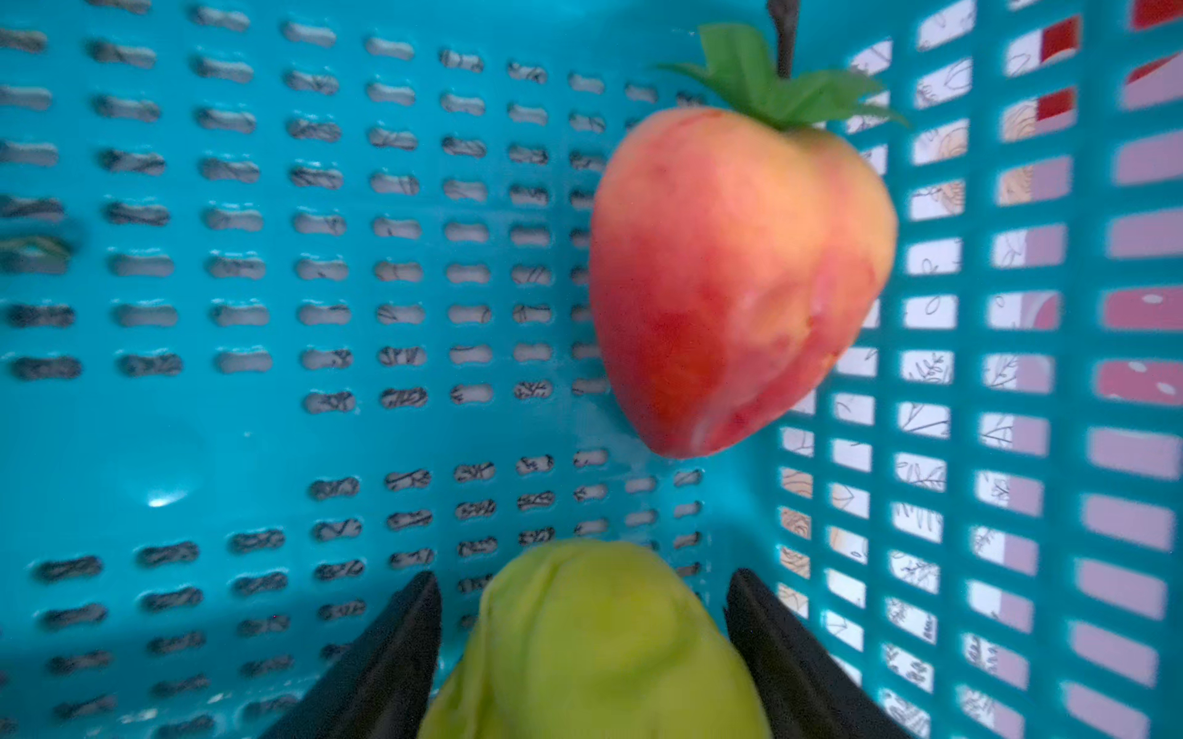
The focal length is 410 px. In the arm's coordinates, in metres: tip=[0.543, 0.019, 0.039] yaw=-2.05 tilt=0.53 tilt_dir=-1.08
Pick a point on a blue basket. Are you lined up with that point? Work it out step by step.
Blue basket: at (281, 435)
Spot straight below the gripper: (580, 596)
Offset right in the picture ≈ -0.062 m
Offset up in the picture ≈ 0.035 m
Picture right, in the arm's axes = (cos(yaw), sin(yaw)) = (cos(-2.05), sin(-2.05)) = (-0.461, -0.887)
Picture up, in the arm's axes = (-sin(yaw), cos(yaw)) = (0.887, -0.461)
Move = offset right × picture right + offset up × picture up = -0.062 × (-0.461, -0.887) + 0.035 × (0.887, -0.461) = (0.060, 0.039) m
Target = tip + move = (0.543, 0.019) + (0.060, 0.039) = (0.603, 0.058) m
Distance to move = √(0.060² + 0.039²) = 0.072 m
Lined up (within 0.02 m)? 0.072 ≥ 0.02, so no
